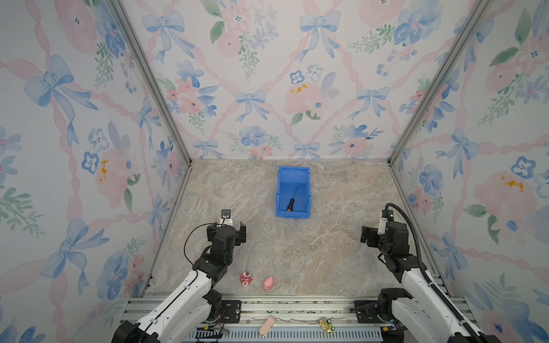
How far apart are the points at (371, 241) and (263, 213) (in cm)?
47.4
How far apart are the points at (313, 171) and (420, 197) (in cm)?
53.0
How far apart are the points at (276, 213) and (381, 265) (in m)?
0.478
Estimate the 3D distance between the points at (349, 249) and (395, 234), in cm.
29.0
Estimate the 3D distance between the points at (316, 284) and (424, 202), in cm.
64.1
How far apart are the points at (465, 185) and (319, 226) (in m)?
0.564
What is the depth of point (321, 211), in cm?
102.1
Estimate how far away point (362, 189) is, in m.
1.102
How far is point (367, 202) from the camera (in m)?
1.049
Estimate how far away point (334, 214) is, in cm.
101.0
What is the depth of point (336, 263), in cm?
86.8
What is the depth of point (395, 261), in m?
0.622
